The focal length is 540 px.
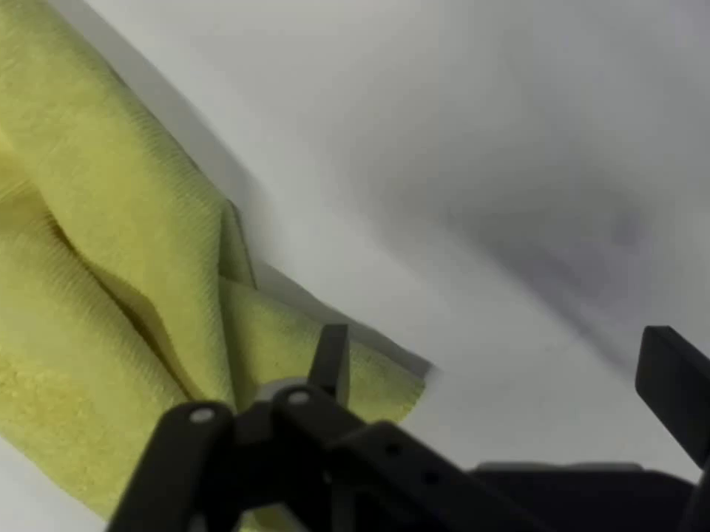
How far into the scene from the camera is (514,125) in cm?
20.1

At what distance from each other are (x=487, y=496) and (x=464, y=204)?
14.8 cm

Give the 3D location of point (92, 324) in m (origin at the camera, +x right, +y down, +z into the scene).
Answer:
(-0.086, 0.019, 0.186)

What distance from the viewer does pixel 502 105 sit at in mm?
200

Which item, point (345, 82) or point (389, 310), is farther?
point (389, 310)

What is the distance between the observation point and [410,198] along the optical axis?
0.690 feet

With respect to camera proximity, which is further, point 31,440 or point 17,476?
point 17,476

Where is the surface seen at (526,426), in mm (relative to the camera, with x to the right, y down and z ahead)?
(75, 70, 232)

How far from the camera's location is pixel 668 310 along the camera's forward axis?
216 mm

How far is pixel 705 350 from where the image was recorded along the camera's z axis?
0.719 ft

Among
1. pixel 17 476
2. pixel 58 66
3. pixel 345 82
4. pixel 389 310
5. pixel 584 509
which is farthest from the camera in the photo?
pixel 17 476

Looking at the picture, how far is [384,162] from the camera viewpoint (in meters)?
0.207

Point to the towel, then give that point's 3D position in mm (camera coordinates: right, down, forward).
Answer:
[103,258], at (-84, -2, 188)

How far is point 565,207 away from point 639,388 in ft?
0.263

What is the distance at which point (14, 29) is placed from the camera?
17.6 centimetres

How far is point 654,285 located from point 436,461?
0.552 feet

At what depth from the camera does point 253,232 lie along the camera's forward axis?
21.6 cm

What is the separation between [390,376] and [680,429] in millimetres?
110
